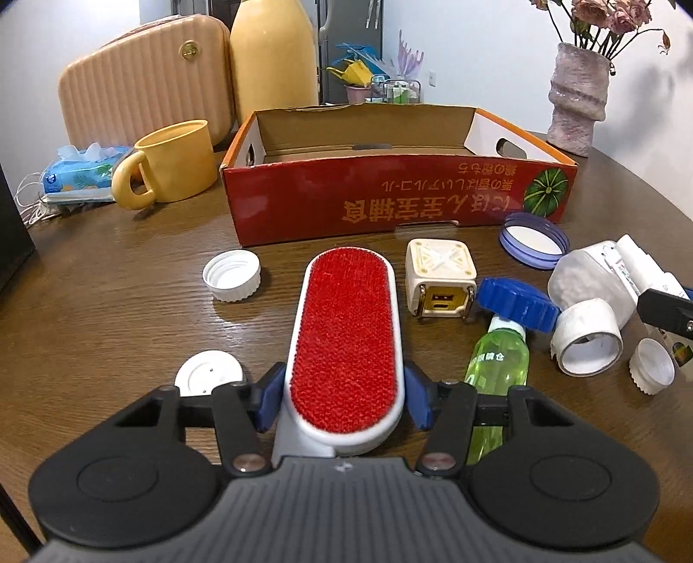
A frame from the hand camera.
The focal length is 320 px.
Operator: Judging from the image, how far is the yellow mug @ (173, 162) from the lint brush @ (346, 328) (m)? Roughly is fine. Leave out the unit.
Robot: 0.29
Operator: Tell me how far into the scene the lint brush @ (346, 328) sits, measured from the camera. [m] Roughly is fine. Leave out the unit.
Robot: 0.15
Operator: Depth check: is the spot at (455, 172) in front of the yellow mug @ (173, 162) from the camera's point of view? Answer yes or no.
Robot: yes
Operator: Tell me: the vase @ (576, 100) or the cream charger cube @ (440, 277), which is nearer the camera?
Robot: cream charger cube
